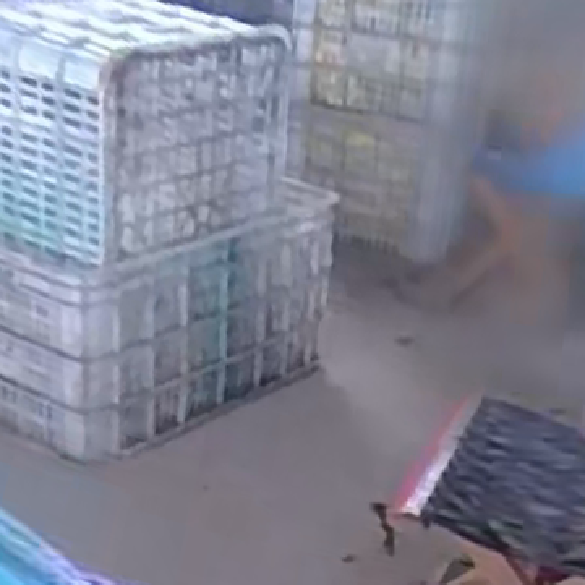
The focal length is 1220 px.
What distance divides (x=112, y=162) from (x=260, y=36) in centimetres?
31.1

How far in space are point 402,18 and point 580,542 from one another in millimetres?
1325

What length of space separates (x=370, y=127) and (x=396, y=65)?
0.435 ft

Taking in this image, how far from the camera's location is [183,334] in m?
1.629

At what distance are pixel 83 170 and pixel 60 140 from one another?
1.93 inches

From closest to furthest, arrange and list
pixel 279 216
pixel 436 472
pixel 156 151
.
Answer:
pixel 436 472 → pixel 156 151 → pixel 279 216

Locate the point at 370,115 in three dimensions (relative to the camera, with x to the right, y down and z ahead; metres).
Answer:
(0.148, -0.332, 2.320)

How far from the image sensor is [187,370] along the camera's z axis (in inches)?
65.75

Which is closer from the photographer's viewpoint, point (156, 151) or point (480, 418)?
point (480, 418)

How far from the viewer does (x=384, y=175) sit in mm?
2380

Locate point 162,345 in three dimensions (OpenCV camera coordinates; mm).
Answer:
(-168, 70, 1599)

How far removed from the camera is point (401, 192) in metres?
2.378

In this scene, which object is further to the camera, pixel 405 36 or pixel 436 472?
pixel 405 36

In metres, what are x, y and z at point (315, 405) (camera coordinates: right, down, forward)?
(0.032, 0.160, 1.715)

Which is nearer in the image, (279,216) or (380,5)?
(279,216)

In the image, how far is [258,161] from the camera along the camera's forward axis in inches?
65.87

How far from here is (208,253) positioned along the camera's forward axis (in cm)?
162.0

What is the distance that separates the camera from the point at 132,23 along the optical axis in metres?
1.620

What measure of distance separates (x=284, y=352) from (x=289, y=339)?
0.022m

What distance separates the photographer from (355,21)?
222.8 cm

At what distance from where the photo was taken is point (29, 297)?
1532 millimetres

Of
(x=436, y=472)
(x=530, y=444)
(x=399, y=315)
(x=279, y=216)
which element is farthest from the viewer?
(x=399, y=315)

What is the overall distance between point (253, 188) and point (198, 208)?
0.111 m
